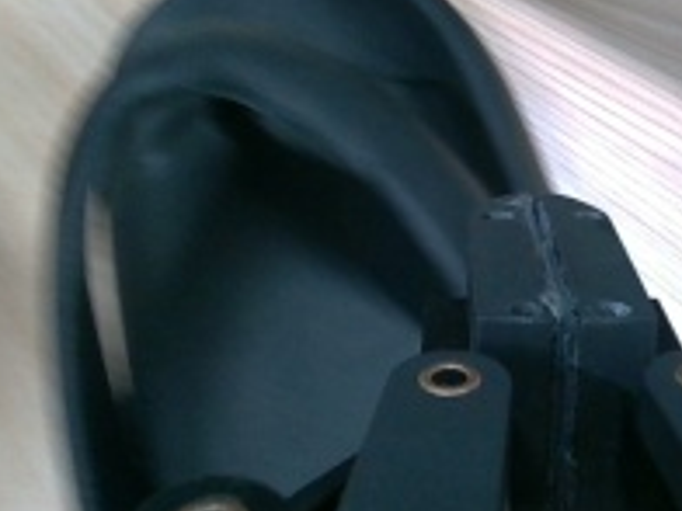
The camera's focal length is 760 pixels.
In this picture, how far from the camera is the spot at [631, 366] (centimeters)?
Approximately 7.5 cm
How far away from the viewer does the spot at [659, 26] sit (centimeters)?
Approximately 19.4 cm
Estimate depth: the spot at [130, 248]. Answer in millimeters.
Approximately 207 mm
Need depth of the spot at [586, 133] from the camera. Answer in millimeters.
Approximately 190 mm
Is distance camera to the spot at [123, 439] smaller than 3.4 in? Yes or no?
No
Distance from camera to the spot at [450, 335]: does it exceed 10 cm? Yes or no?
No
